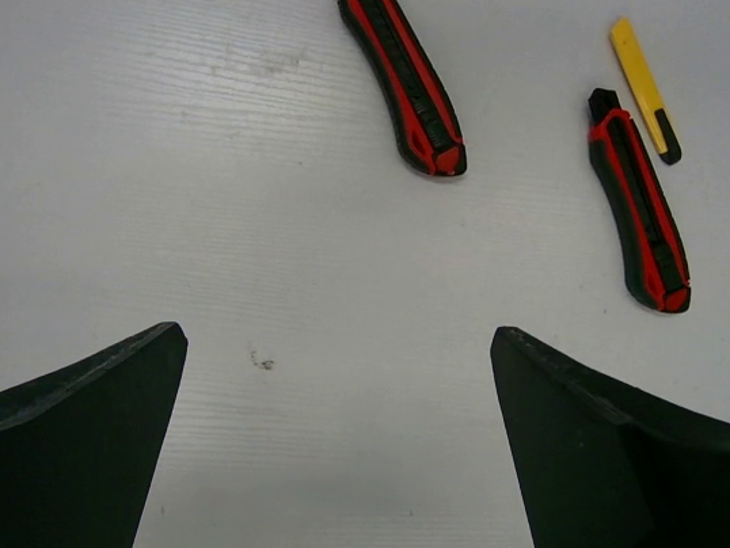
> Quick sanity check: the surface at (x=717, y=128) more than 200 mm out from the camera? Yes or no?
Yes.
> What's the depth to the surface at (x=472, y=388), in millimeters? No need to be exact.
About 358 mm.
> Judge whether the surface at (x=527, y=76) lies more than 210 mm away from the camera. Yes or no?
Yes.
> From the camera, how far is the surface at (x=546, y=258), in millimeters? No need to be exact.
About 358 mm.
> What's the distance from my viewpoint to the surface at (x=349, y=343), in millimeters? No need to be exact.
About 345 mm.
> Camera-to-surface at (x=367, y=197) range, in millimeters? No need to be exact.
About 339 mm.
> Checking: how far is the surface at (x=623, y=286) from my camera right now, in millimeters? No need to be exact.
About 366 mm.
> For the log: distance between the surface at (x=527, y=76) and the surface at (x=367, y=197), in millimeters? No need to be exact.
About 132 mm.
